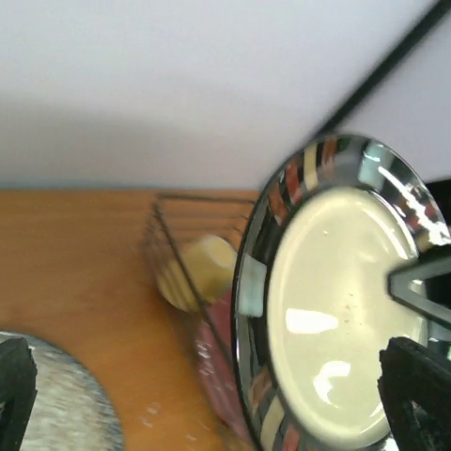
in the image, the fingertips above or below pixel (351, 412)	above
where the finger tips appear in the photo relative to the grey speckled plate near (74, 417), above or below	above
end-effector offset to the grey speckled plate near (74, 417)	14 cm to the left; 27 cm down; 19 cm forward
